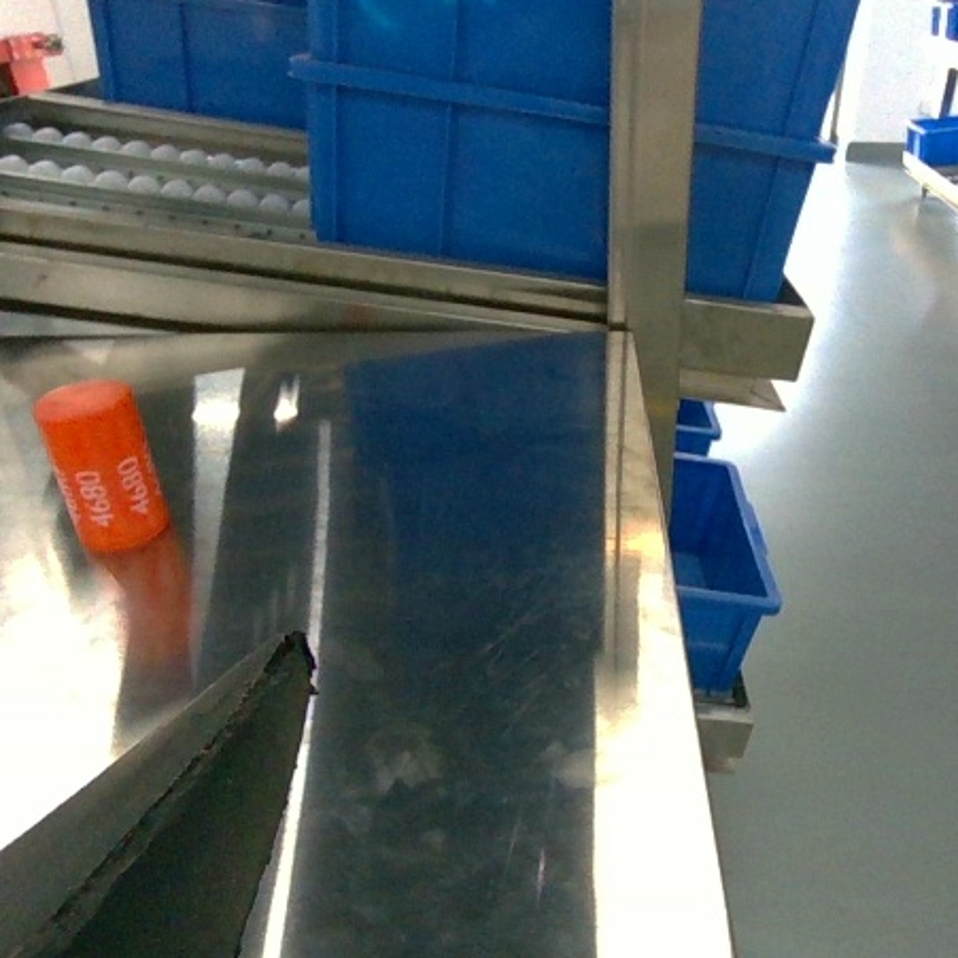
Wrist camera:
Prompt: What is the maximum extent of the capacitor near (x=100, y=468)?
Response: 0.096m

